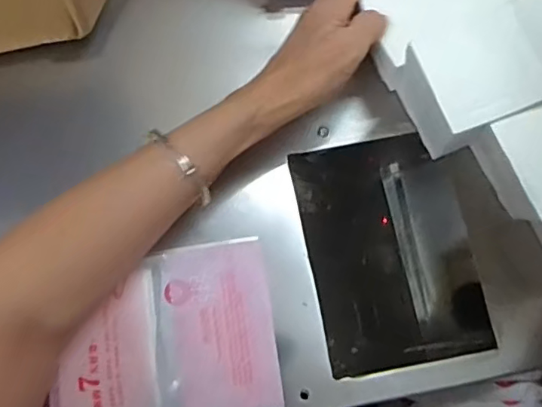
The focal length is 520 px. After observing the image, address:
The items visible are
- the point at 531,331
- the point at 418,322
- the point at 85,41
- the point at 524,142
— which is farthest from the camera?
the point at 418,322

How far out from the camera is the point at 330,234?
46.9 cm

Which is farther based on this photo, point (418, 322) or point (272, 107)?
point (418, 322)

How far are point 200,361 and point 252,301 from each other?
0.185 feet

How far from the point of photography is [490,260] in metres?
0.41

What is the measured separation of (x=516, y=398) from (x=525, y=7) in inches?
11.75

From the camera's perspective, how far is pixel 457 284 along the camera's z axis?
534mm

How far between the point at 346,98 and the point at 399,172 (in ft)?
0.55

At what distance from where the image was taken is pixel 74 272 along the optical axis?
31.1 centimetres

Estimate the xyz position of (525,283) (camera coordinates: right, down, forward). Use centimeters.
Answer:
(19.4, 6.0, 40.6)

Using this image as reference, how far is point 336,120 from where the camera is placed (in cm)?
43.0

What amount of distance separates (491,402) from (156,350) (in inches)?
10.91

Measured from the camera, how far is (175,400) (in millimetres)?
370

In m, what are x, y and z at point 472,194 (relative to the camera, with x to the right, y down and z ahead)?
(0.159, -0.007, 0.419)

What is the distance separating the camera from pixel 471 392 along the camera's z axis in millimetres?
451

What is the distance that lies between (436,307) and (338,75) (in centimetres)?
30.0

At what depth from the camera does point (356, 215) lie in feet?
1.69

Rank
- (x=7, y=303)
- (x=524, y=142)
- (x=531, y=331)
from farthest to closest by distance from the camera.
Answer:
(x=531, y=331), (x=524, y=142), (x=7, y=303)

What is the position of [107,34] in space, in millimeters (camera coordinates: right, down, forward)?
(-144, -149, 455)

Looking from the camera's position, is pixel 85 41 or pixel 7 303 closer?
pixel 7 303

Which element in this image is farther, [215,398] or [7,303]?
[215,398]

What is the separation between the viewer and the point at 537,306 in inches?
15.91

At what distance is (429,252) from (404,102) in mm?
194
